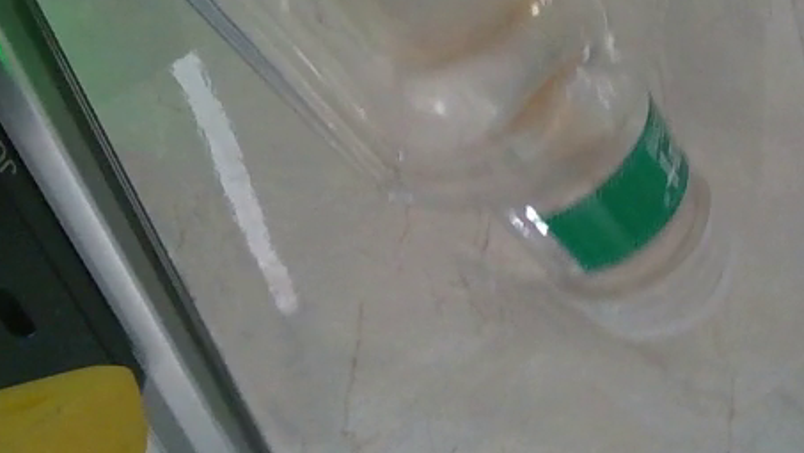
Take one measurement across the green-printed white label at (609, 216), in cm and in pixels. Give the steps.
True span ~ 3.0 cm
Edges: (573, 256), (675, 145)
Apparent span = sqrt((675 - 573)**2 + (256 - 145)**2) = 151 px
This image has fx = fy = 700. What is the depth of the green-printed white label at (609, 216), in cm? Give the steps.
Distance = focal length * true span / apparent span = 700 * 3.0 / 151 = 13.9 cm
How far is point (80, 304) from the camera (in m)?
0.173
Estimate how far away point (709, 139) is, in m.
0.183
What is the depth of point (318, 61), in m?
0.156
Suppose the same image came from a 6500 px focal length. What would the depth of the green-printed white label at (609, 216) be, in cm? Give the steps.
Distance = focal length * true span / apparent span = 6500 * 3.0 / 151 = 129.1 cm
